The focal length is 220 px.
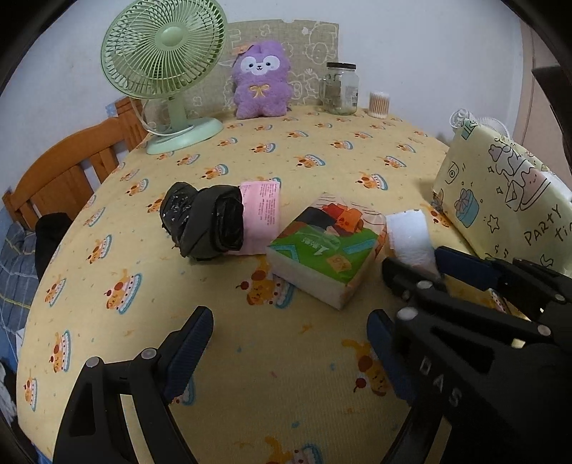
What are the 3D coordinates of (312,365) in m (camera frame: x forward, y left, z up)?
(0.102, -0.012, -0.060)

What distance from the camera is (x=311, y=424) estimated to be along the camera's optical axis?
3.16 inches

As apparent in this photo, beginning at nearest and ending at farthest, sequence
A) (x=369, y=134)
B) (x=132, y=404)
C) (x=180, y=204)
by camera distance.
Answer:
(x=132, y=404) → (x=180, y=204) → (x=369, y=134)

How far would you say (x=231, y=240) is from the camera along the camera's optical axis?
0.433 ft

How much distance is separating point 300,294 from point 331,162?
18.8cm

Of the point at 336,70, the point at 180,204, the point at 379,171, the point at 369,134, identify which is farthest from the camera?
the point at 336,70

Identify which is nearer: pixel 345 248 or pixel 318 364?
pixel 318 364

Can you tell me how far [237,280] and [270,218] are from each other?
2.23 inches

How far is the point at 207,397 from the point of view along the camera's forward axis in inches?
3.51

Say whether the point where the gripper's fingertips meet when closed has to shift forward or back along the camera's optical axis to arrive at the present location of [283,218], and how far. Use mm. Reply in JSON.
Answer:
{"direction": "forward", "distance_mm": 52}

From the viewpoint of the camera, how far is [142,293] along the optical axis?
0.13 metres

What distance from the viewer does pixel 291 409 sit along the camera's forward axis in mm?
86

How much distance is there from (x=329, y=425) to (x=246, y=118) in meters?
0.55

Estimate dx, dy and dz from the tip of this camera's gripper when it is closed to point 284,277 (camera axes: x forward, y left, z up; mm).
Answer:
(4, 2, 17)

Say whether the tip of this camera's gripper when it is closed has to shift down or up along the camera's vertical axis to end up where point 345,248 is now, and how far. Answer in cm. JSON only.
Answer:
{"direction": "up", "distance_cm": 3.5}

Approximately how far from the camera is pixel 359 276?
0.384 ft

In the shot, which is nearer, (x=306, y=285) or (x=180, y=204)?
(x=306, y=285)

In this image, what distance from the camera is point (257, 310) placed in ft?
0.41

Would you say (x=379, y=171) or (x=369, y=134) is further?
(x=369, y=134)

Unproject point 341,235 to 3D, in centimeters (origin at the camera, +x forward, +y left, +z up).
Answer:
(13.4, -3.3, 0.9)

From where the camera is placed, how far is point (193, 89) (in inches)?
17.14

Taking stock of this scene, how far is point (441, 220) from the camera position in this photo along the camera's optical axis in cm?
17.8

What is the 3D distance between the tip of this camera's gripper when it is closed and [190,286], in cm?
6.8

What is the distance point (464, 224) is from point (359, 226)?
11.4cm

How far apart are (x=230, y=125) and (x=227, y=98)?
0.16 m

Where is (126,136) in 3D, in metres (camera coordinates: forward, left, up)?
(0.439, 0.465, 0.325)

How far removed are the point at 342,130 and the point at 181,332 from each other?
402 millimetres
